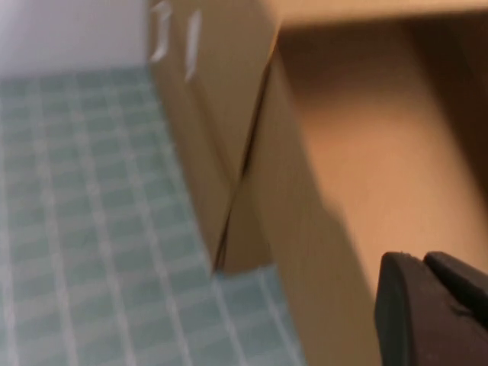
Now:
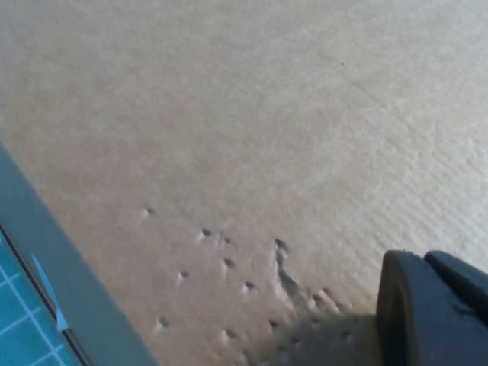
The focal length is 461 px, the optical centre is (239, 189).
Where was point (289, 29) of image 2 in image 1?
out of view
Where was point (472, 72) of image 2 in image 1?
out of view
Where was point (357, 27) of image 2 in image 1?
out of view
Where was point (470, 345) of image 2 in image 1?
on the gripper
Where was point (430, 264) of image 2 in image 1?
on the gripper
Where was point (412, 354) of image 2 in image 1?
on the gripper
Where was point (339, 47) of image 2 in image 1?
out of view
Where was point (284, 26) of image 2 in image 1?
out of view
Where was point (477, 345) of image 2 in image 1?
on the gripper
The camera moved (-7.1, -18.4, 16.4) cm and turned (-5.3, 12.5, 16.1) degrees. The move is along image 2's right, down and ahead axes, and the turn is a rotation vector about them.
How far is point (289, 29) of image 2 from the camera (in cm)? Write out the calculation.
In image 1: out of view, so can't triangulate
Depth: about 19.1 cm
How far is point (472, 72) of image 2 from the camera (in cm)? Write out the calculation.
In image 1: out of view, so can't triangulate
Depth: about 19.0 cm
